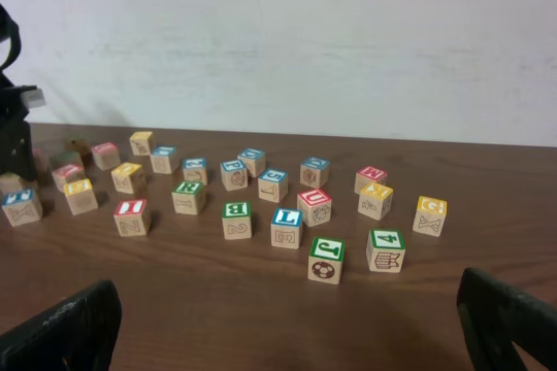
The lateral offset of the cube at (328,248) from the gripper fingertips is 4.4cm right.
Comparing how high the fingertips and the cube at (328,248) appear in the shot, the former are lower.
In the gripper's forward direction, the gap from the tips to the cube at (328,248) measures 19.0cm.
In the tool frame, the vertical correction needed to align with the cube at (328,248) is 11.5cm down.
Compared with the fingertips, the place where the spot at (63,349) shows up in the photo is lower.
